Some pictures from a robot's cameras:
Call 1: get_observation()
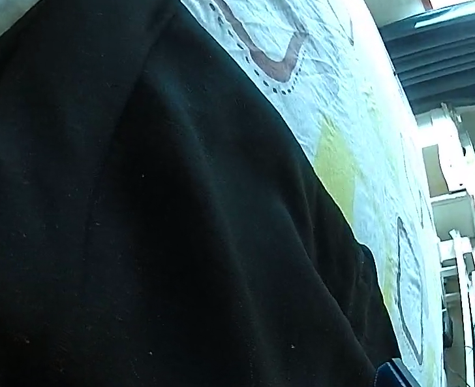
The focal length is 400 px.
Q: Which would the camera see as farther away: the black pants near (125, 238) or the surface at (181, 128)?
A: the surface at (181, 128)
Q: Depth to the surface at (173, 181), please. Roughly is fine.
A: approx. 0.12 m
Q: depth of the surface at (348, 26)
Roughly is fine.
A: approx. 0.79 m
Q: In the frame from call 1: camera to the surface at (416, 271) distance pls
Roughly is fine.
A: approx. 0.73 m
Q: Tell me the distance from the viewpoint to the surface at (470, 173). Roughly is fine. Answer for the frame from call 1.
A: approx. 2.84 m
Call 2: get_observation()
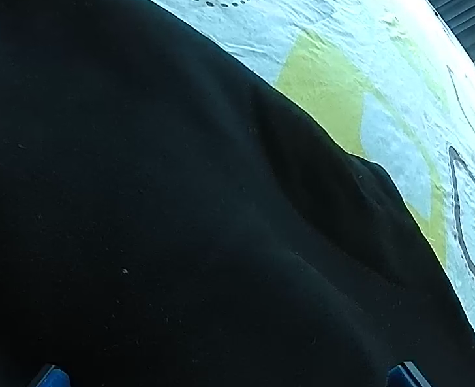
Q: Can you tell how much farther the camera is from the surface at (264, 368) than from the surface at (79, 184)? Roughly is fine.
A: approx. 0.02 m
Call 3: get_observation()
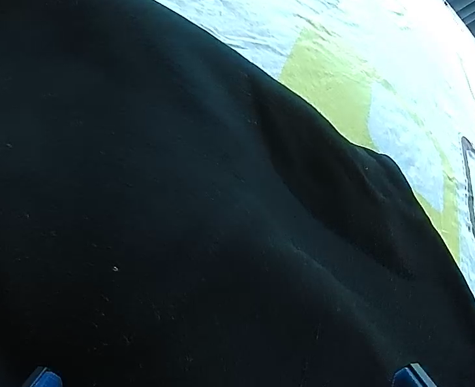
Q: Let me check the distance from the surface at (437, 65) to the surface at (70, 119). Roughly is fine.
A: approx. 0.69 m
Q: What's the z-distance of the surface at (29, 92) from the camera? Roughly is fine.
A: approx. 0.12 m
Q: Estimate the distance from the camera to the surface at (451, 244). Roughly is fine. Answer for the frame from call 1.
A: approx. 2.42 m
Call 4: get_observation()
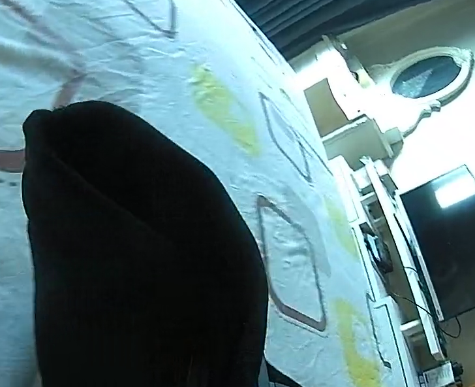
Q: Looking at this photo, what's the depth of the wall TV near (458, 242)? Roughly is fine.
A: approx. 2.02 m
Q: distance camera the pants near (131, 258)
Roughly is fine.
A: approx. 0.12 m
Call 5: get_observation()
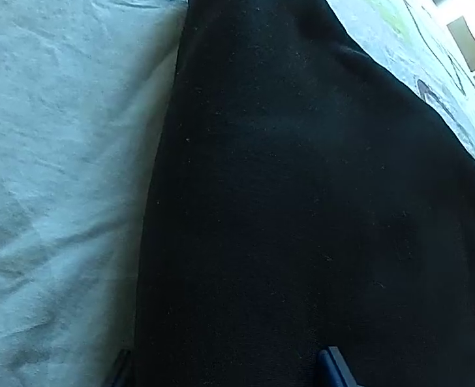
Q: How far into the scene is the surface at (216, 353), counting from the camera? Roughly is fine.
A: approx. 0.09 m
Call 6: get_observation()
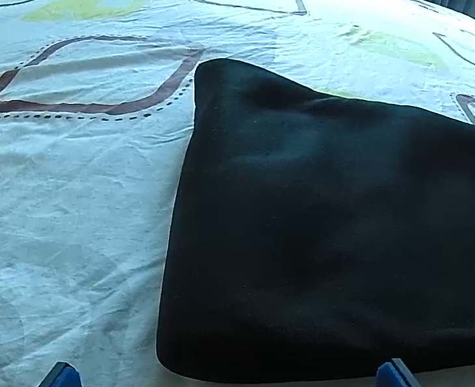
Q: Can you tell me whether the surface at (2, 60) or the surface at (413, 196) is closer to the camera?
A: the surface at (413, 196)
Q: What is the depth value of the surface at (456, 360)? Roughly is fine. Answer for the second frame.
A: approx. 0.27 m
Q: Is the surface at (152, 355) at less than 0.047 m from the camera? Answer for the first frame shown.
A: no
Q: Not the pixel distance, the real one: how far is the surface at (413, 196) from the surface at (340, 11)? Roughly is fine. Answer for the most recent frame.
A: approx. 0.72 m
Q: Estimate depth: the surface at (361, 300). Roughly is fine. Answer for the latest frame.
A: approx. 0.16 m
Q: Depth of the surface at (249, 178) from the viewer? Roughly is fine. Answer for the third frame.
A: approx. 0.17 m
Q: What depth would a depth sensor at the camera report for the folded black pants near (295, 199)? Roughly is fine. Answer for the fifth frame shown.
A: approx. 0.13 m
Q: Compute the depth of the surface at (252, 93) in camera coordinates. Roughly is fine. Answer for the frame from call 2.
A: approx. 0.20 m
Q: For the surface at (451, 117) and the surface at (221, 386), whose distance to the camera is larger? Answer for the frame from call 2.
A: the surface at (451, 117)
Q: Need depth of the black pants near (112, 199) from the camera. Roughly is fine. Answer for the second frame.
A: approx. 0.13 m
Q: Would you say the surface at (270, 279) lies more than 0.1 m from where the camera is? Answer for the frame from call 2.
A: yes
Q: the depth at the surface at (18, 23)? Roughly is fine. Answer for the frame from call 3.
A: approx. 0.13 m
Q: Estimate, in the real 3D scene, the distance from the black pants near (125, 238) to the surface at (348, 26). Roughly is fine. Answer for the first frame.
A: approx. 0.83 m
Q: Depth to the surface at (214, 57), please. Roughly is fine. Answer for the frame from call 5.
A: approx. 0.13 m
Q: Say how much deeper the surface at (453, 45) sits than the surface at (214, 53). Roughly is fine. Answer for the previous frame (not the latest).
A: approx. 1.03 m
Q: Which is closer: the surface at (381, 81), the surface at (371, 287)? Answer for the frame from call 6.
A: the surface at (371, 287)
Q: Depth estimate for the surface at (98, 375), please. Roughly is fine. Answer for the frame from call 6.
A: approx. 0.15 m
